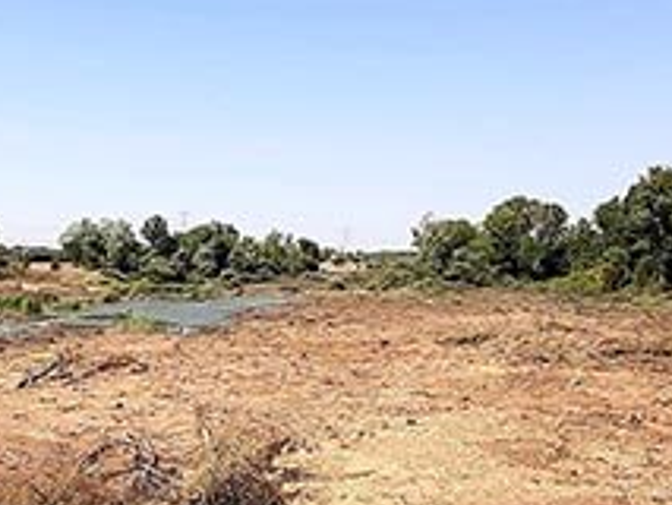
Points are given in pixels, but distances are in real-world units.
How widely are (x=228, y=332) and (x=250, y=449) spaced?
23.2 meters

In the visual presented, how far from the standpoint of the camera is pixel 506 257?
7707 centimetres

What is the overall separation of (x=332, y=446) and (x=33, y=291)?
47.5 metres

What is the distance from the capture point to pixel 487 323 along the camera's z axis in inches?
1629

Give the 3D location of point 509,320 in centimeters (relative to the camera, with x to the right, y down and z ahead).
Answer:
(650, 289, 4294)

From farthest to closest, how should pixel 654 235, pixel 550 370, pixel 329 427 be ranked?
pixel 654 235 > pixel 550 370 > pixel 329 427

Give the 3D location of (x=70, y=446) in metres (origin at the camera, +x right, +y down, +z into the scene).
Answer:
(-4.62, 3.37, 16.74)

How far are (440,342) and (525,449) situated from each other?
681 inches

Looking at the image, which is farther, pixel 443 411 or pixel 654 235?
pixel 654 235

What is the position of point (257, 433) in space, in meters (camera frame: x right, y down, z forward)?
(-1.41, 3.11, 17.10)

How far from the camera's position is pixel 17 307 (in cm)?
4909

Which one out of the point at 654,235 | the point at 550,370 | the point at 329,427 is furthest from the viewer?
the point at 654,235

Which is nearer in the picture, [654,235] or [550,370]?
[550,370]

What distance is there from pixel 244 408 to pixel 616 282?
146 feet

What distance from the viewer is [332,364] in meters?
28.5

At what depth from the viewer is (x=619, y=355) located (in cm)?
2980

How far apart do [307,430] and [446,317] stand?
27.8m

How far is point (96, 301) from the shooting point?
5933 centimetres

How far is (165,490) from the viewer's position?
13.5 m

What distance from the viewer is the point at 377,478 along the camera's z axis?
14.6 m

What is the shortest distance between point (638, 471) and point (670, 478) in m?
0.47

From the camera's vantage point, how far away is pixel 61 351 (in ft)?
98.0
